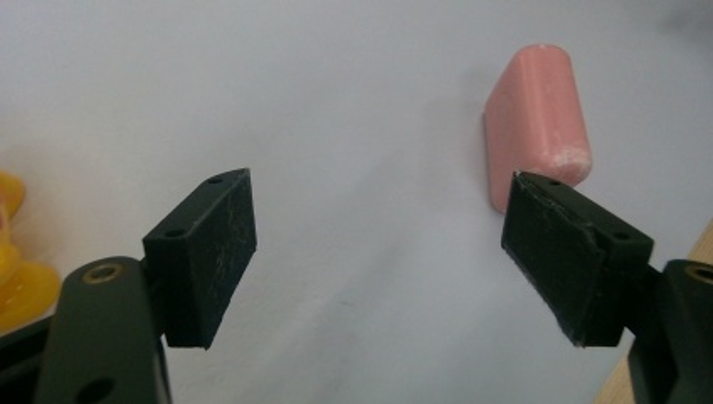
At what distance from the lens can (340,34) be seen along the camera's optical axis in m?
0.257

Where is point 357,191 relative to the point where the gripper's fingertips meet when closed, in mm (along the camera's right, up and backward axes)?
(-4, 2, -98)

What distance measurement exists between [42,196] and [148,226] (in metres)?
0.062

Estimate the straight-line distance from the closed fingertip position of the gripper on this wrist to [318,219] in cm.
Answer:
9.5

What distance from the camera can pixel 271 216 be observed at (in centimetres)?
19.8

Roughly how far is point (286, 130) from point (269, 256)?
7.9cm

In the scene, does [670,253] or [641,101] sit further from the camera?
[641,101]

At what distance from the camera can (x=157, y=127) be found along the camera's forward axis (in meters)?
0.219

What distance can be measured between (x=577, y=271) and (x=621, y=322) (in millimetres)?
13

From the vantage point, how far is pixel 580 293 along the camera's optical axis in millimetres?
77

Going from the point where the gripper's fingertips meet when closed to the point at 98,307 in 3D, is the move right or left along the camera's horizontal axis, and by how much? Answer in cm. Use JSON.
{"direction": "left", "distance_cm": 4.9}

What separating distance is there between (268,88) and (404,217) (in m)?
0.121

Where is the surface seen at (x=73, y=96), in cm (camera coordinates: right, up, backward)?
(-17.6, 6.6, -22.5)

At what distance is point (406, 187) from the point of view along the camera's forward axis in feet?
0.684

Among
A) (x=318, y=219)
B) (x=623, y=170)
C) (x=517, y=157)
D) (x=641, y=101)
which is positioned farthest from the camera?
(x=641, y=101)

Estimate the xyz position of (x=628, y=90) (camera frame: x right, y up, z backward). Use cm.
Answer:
(18.6, 7.7, -24.9)

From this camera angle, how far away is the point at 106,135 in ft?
0.703

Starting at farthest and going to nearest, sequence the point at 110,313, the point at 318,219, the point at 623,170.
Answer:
the point at 623,170 > the point at 318,219 > the point at 110,313

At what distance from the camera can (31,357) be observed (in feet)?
0.201

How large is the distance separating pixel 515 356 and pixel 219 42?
26.1cm

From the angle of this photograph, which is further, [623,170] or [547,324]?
[623,170]

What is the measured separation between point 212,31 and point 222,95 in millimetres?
59

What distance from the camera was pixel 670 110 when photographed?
0.798 feet

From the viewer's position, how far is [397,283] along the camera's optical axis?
18.5 centimetres

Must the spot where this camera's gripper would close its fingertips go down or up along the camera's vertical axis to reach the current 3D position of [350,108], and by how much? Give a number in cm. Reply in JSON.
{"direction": "up", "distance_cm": 5.4}

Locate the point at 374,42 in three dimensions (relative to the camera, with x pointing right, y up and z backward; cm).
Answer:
(1.2, 11.1, -25.4)
